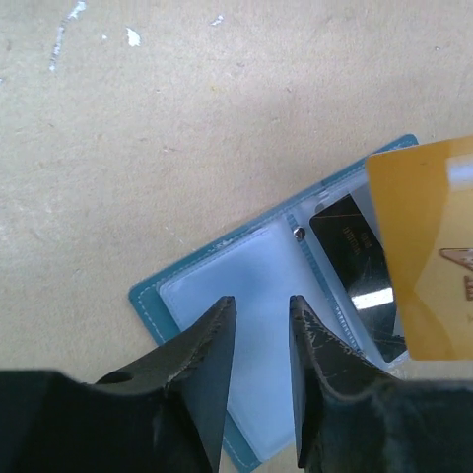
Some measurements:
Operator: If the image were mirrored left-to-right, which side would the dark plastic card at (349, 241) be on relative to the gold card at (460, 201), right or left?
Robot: right
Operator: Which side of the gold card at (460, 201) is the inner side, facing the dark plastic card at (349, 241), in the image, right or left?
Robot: left
